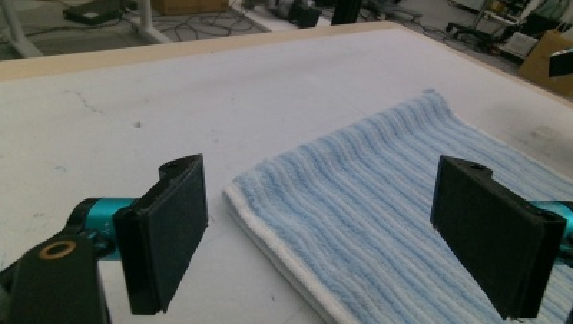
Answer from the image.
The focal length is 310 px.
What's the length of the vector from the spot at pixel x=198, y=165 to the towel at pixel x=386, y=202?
15.9 cm
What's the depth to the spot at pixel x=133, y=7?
194.4 cm
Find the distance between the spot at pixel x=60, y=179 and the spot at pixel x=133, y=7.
218.1 cm
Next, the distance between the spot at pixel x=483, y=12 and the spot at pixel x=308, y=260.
434.9 cm
